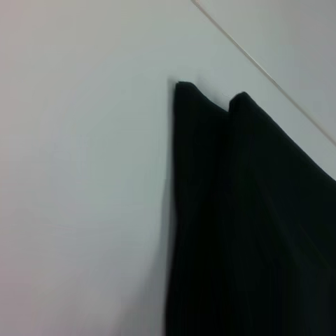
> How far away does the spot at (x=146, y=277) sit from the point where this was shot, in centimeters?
It's 20.2cm away.
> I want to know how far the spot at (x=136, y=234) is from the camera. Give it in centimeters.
20.6cm from the camera.
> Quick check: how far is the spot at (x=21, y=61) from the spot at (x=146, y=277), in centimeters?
Close to 11.5cm.
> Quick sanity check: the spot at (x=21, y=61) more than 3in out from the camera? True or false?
True.
